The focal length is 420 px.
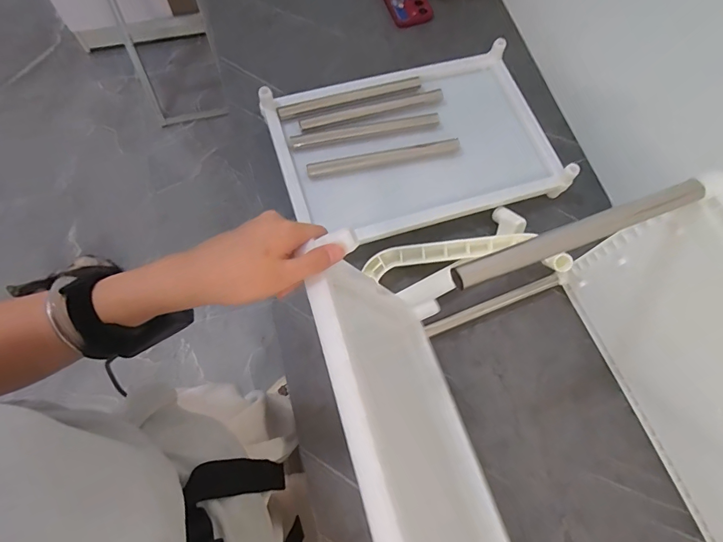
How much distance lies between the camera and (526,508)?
1.862ft

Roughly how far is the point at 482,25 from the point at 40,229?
5.082 ft

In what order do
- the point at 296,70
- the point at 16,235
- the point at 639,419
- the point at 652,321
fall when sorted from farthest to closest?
the point at 16,235
the point at 296,70
the point at 639,419
the point at 652,321

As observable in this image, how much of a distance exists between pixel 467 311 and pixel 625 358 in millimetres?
229

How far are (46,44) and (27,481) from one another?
202.4 centimetres

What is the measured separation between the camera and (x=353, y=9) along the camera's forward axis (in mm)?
847

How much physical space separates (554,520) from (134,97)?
1.78 m

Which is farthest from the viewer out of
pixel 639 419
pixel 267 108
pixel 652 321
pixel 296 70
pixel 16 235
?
pixel 16 235

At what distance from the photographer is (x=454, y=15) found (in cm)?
85.1

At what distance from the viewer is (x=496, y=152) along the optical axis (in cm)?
71.5

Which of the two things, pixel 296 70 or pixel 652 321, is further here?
pixel 296 70

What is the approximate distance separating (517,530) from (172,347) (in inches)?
42.41

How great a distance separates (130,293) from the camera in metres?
0.31

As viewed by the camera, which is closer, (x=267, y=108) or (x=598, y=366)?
(x=598, y=366)

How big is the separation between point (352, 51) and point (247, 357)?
896 mm

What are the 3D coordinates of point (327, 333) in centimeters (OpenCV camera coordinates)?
(-2.5, 4.6, 31.1)

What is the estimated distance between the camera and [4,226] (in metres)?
1.45

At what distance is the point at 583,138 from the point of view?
0.96m

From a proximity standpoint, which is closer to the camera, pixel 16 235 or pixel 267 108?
pixel 267 108

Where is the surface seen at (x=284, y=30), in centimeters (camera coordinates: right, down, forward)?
(-14.8, -46.2, 80.9)

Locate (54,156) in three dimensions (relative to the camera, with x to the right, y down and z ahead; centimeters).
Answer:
(-100.9, -37.8, 138.4)

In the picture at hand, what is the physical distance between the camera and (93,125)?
1523 millimetres

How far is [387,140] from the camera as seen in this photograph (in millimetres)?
702
